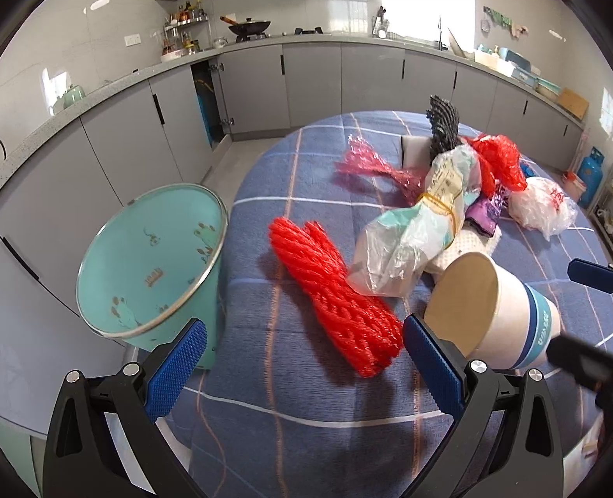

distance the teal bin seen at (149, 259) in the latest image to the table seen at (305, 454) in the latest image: 363 mm.
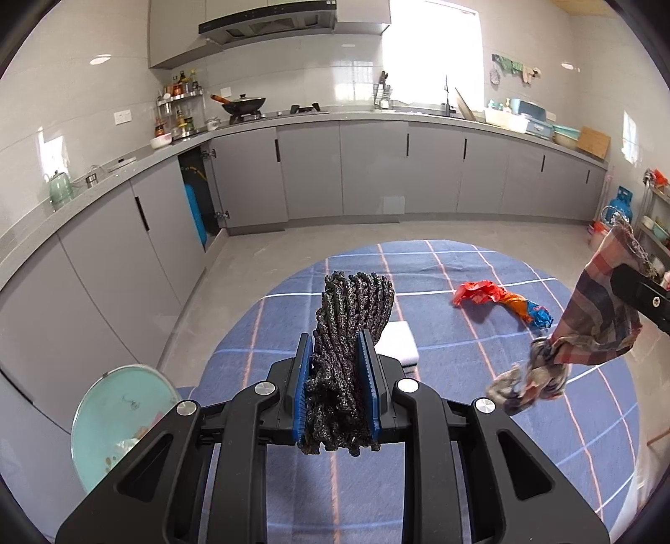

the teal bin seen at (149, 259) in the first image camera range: 336 mm.
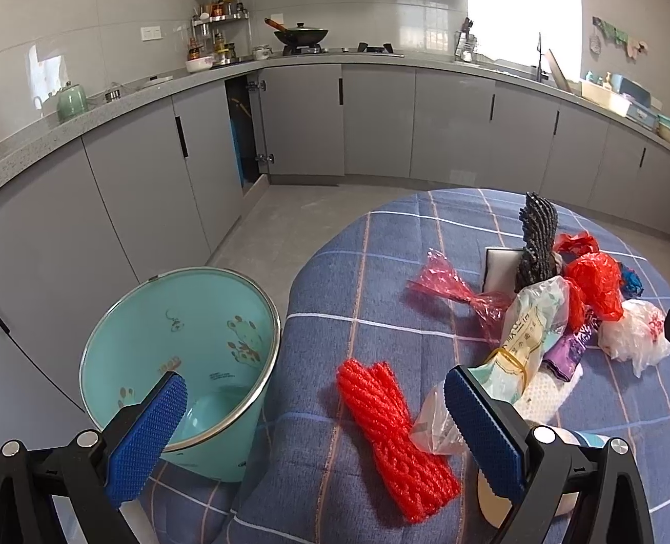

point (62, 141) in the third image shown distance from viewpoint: 428 mm.
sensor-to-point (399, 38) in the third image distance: 1639 mm.
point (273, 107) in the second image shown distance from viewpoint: 1698 mm.
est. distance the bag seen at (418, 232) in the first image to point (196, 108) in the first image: 1373 mm.
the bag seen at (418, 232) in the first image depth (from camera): 117 mm.
